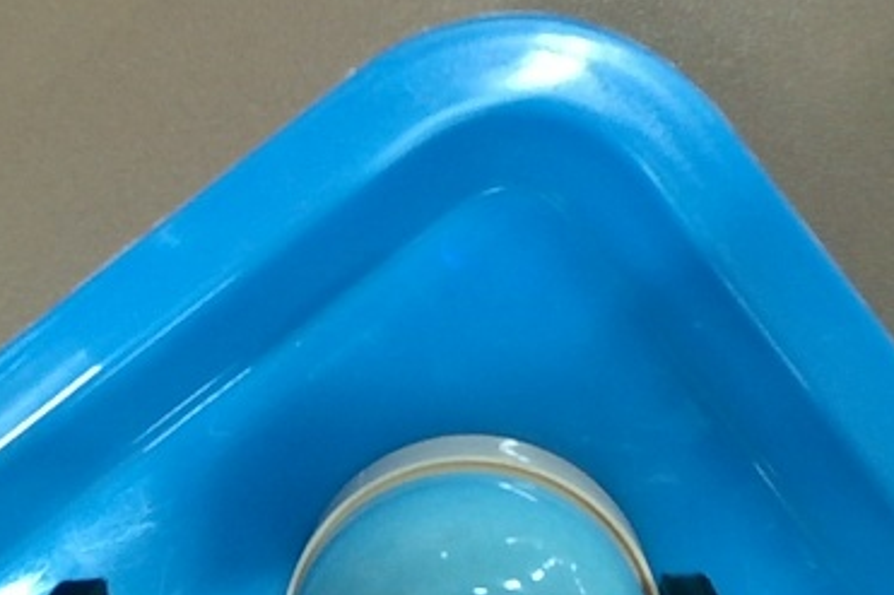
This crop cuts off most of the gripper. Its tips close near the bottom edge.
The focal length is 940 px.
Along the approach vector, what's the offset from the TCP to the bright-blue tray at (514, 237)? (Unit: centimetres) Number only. 0.7
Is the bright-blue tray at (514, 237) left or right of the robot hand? right
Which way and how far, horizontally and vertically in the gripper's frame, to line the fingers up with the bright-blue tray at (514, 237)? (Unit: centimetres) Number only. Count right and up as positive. 2.3, 6.2
